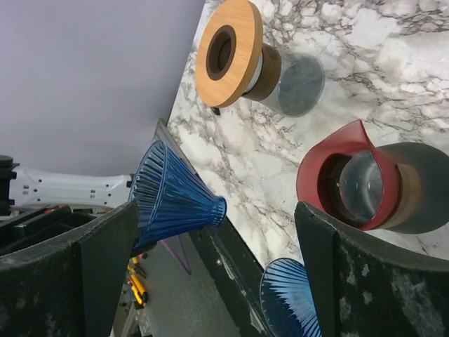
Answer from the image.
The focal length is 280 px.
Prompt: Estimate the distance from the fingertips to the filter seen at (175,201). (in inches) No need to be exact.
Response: 3 in

